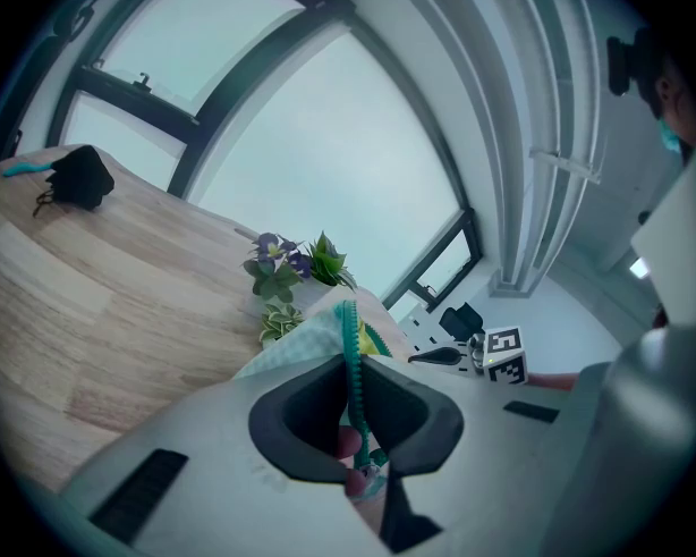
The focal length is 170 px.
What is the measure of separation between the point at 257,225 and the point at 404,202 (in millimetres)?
934

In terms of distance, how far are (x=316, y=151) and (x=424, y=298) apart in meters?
1.794

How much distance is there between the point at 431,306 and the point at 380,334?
5.862 feet

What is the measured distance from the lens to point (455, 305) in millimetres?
1924

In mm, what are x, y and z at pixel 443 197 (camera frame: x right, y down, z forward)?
(766, -638, 1180)

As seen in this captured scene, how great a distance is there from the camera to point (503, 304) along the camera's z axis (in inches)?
85.48

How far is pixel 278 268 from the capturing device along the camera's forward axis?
229 mm

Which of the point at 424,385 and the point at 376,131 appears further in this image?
the point at 376,131

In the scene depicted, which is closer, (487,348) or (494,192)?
(487,348)

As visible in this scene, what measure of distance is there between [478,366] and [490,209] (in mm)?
1406

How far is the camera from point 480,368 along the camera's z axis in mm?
206

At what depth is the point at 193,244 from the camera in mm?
279

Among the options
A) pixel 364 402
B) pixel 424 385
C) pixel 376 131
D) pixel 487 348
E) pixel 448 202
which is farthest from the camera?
pixel 448 202

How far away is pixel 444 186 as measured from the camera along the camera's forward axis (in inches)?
43.88

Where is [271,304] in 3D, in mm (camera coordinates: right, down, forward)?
(-109, 38, 231)

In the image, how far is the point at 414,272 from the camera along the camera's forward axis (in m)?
1.473

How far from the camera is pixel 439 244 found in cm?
139.0

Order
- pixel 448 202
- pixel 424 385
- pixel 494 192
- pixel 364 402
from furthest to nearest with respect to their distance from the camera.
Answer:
pixel 448 202 > pixel 494 192 > pixel 364 402 > pixel 424 385

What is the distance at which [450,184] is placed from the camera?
44.00 inches

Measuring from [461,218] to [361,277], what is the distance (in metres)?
1.047

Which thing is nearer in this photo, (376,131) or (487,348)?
(487,348)

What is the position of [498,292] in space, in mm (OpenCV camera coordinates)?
(2444, 241, 2266)

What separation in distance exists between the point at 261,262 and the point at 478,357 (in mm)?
356
